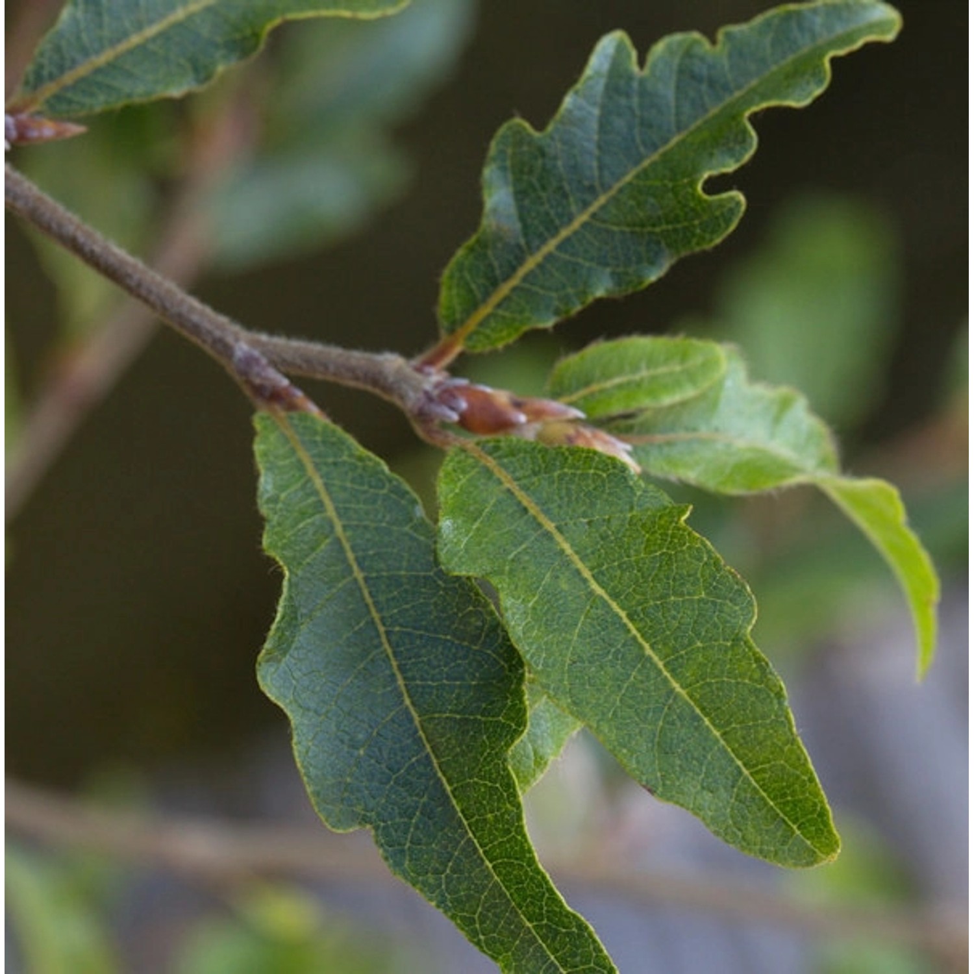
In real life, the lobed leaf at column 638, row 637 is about 42 millimeters long.
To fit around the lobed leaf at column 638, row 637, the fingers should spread 17 millimeters.
